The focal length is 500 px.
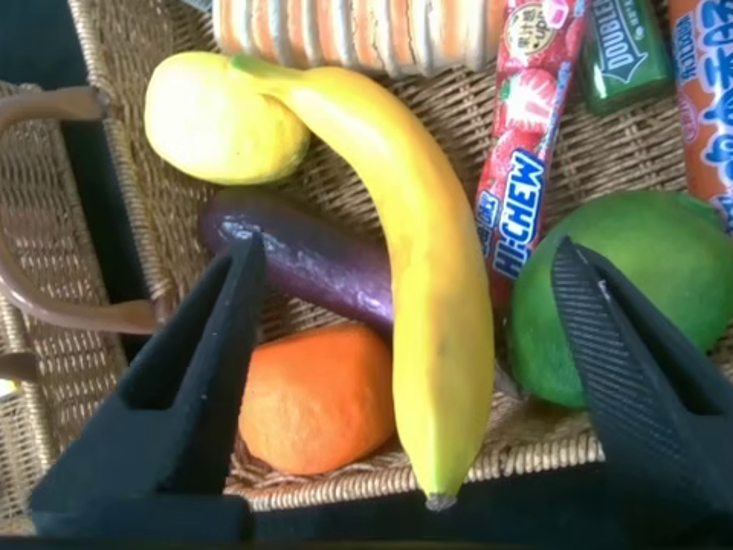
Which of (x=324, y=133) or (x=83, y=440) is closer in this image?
(x=83, y=440)

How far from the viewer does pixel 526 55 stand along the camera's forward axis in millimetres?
181

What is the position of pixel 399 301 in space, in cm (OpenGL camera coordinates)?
(1.2, -1.0, -18.3)

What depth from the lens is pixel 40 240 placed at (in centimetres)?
30.6

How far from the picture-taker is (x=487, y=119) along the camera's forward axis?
22.5cm

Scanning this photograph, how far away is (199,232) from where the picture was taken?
24.9 centimetres

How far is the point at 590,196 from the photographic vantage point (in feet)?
0.69

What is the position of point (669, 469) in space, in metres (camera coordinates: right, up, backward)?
(0.047, -0.030, -0.075)

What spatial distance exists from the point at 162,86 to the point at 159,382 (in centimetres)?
18.4

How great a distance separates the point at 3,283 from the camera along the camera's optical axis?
18.6 centimetres

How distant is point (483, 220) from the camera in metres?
0.20

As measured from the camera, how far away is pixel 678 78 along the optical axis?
7.01 inches

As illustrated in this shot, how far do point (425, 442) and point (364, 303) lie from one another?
3.11 inches

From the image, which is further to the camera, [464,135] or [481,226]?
[464,135]

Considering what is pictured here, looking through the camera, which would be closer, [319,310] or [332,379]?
[332,379]

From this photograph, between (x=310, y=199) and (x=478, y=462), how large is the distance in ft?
0.52

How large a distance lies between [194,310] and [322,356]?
0.355ft

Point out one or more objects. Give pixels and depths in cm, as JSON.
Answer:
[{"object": "banana", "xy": [405, 291], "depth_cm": 17.9}]
